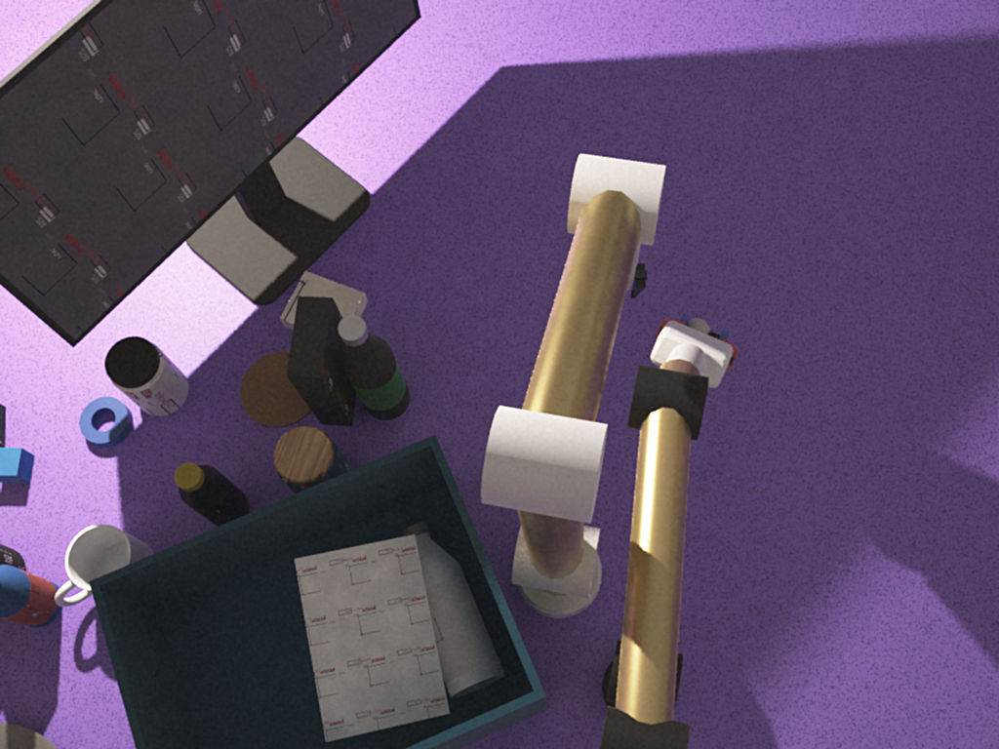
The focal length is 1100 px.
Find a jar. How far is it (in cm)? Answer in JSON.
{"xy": [146, 375], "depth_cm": 131.4}
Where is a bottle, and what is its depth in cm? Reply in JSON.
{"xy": [211, 493], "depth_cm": 125.1}
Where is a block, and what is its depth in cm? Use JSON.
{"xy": [16, 465], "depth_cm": 137.0}
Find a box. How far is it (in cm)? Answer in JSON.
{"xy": [321, 362], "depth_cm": 123.3}
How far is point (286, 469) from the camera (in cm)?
125.7
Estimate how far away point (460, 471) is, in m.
1.365
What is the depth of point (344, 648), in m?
1.217
